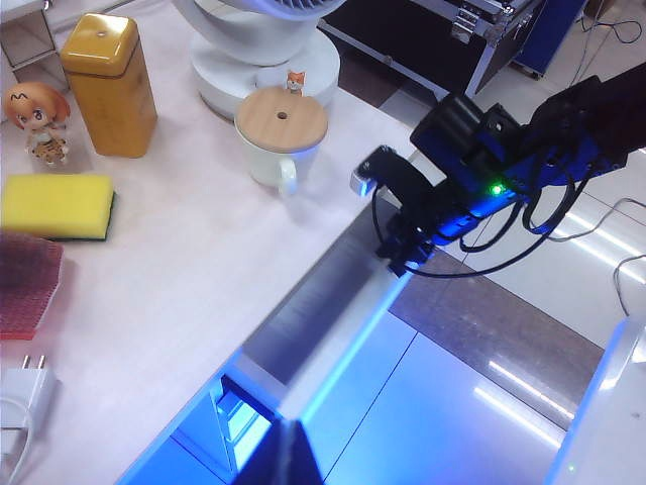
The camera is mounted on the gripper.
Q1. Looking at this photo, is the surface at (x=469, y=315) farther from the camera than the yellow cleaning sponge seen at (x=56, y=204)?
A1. yes

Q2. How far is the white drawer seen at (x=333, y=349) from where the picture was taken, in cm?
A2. Estimated at 48.8 centimetres.

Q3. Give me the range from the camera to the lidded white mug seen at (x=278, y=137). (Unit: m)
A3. About 0.499 metres from the camera.

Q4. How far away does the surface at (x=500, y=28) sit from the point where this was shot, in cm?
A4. 148.8 centimetres or so.

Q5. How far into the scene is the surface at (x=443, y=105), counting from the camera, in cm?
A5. Roughly 39.9 centimetres.

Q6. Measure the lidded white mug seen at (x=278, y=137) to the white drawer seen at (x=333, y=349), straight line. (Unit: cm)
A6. My estimate is 23.6 centimetres.

